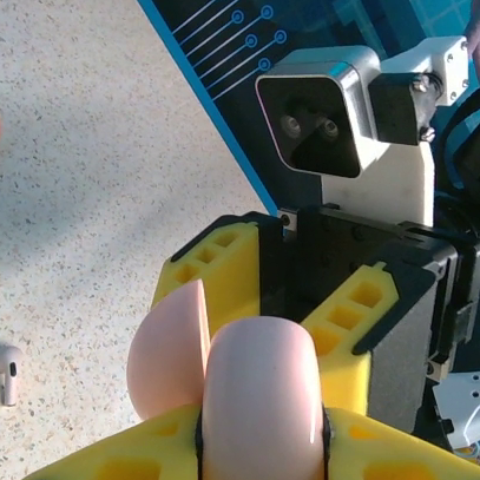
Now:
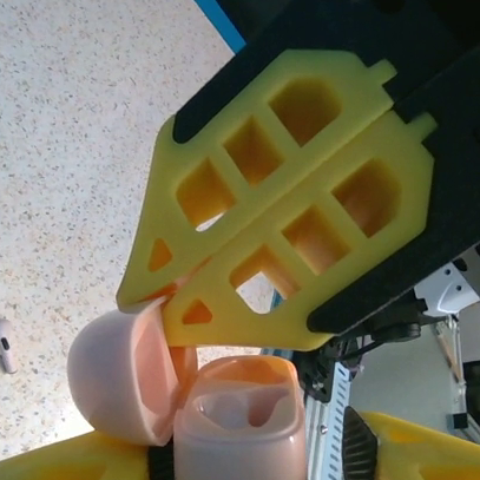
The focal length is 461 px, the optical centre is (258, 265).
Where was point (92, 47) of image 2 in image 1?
[142, 155]
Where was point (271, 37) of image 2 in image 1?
moved
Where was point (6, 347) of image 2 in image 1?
[13, 373]
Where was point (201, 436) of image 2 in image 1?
moved
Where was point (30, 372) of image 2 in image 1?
[26, 412]
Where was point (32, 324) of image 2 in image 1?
[40, 365]
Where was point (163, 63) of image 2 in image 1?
[196, 182]
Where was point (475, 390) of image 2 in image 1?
out of view
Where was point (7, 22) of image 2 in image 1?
[79, 119]
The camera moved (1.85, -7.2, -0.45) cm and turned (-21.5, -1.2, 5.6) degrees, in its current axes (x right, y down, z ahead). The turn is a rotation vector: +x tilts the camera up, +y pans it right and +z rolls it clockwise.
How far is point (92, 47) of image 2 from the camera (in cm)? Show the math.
Match in image 1: (142, 155)
Lens distortion: small
Without the rotation = (142, 155) rotated by (21.5, 1.2, -5.6) degrees = (111, -40)
Shift in y = -40 - 47 = -87 px
Pixels from centre = -40 - 265 = -305 px
Depth = (focal length * move down - pixels from centre * move ahead) / shift = (461 * (-7.2) - (-305) * (-0.45)) / (-87) = (-3319.2 - 137.25) / (-87) = -3456.45 / (-87) = 39.7 cm
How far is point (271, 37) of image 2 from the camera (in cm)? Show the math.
Match in image 1: it moved, so can't triangulate
Depth ~ 7.8 cm
